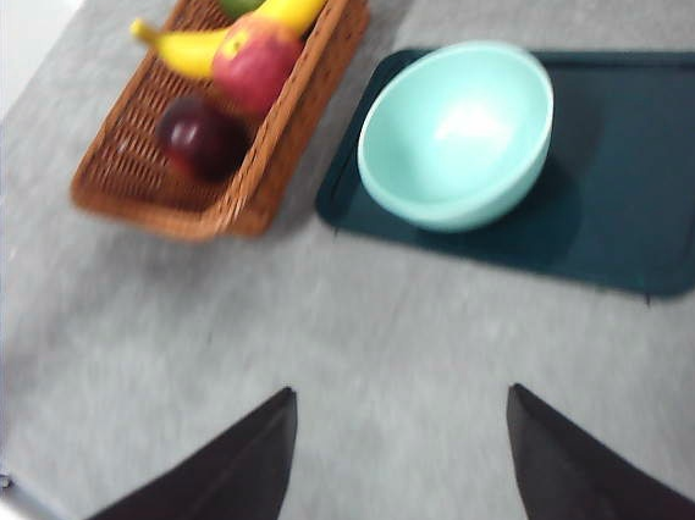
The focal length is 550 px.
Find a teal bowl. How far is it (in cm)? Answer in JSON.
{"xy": [453, 145], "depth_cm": 38.2}
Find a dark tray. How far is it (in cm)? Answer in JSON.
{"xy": [624, 209], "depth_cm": 32.3}
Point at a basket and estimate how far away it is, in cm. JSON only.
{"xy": [122, 181], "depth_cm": 48.0}
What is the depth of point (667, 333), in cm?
29.0
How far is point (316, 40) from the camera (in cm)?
41.0
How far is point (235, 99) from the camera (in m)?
0.440
